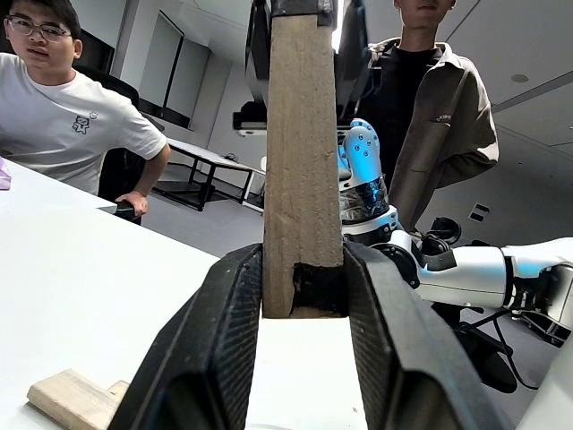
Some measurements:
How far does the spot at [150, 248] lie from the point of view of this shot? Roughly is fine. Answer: 60 centimetres.
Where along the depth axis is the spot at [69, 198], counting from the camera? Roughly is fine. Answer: 69 centimetres.
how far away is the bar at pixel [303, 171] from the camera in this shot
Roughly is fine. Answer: I'd estimate 10 centimetres.
